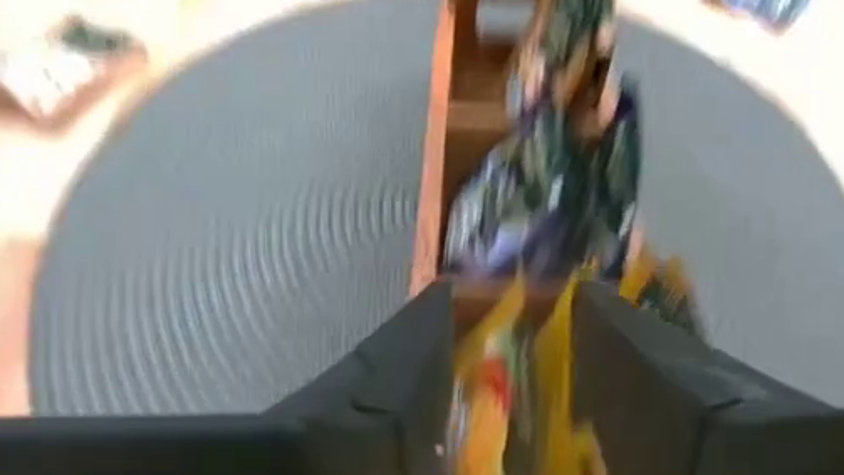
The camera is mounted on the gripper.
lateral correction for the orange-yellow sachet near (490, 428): 0.4 centimetres left
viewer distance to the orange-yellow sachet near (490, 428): 14.7 centimetres
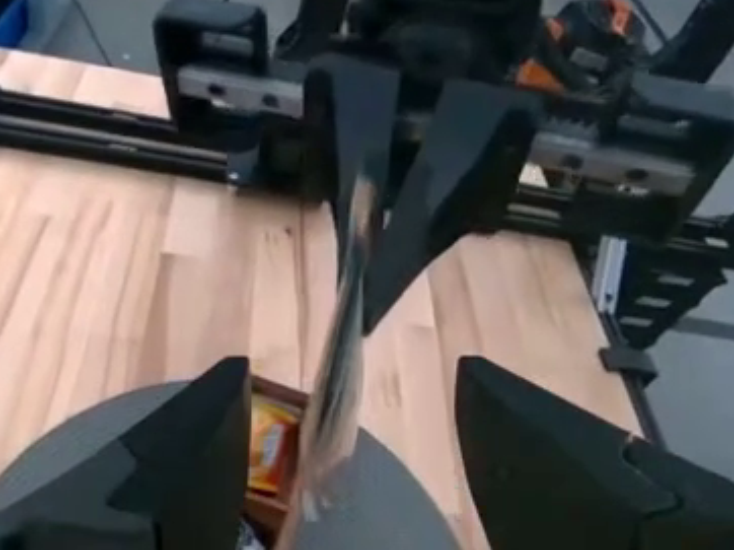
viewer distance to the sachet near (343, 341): 16.2 centimetres
